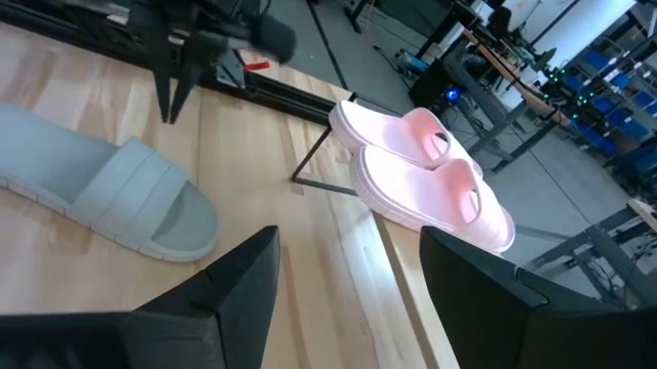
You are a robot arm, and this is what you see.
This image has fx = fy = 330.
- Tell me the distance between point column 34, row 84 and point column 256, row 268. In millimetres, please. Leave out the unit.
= 491
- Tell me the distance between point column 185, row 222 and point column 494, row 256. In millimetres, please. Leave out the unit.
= 372
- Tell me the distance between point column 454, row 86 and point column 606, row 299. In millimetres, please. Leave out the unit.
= 2180
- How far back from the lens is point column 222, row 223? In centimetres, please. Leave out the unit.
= 41.7
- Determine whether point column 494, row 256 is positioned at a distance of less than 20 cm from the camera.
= Yep.
